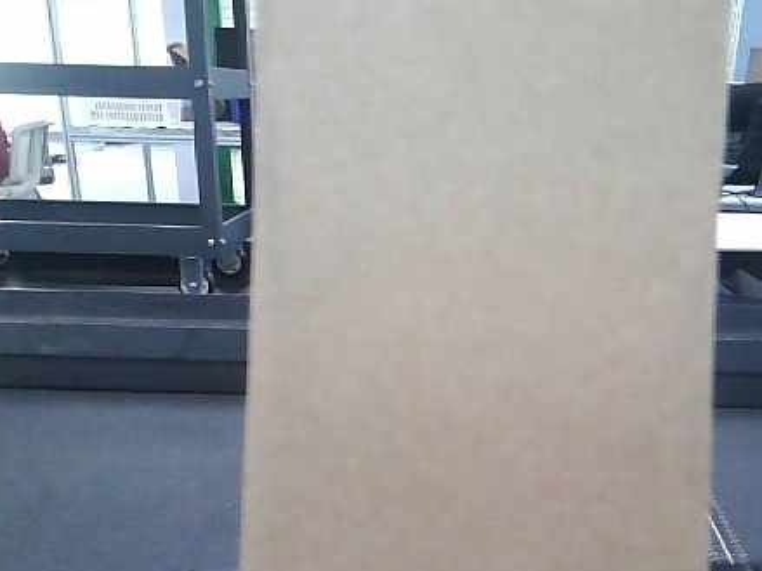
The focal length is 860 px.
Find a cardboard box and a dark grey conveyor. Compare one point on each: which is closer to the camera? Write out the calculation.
Cardboard box: at (485, 313), depth ≈ 9.1 cm
Dark grey conveyor: at (42, 521), depth ≈ 70.6 cm
Depths: 9.1 < 70.6
Closer to the camera: cardboard box
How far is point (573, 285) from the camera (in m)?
0.091
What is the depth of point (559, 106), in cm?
9.1
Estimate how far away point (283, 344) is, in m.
0.091
